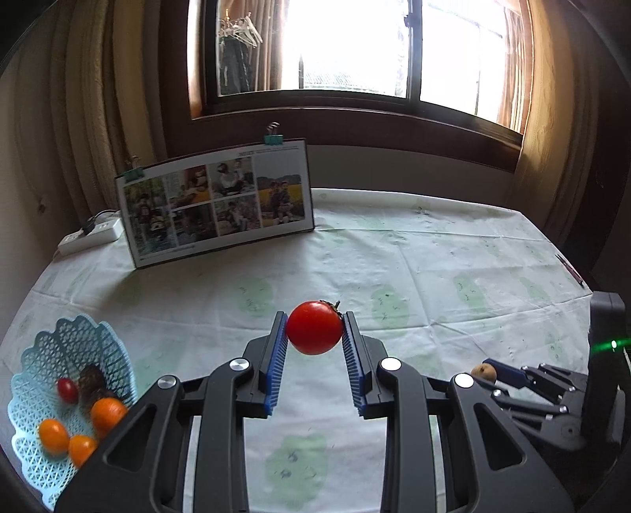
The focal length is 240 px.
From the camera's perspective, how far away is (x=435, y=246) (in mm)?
355

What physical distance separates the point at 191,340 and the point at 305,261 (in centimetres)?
17.5

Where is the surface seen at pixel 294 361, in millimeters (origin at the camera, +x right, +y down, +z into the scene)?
(-17, 94, 208)

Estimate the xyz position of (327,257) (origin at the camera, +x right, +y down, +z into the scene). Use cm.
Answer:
(2.0, -0.1, 32.9)

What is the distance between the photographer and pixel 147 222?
289 mm

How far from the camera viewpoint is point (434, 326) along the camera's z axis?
0.773ft

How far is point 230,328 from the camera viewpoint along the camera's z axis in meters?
0.234

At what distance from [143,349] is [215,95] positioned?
2.698 ft

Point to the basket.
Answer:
[32, 399]

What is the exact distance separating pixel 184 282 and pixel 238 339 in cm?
12.3

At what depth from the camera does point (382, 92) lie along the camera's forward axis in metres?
0.722

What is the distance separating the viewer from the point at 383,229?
15.13 inches

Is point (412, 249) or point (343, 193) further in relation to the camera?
point (343, 193)

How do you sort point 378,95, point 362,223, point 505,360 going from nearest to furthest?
point 505,360, point 362,223, point 378,95

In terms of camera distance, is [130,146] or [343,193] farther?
[130,146]

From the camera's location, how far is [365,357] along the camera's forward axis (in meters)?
0.083

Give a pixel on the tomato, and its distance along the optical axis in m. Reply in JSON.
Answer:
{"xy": [314, 332], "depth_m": 0.103}

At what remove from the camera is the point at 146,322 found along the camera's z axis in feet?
0.749

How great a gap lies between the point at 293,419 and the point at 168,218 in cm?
30.0
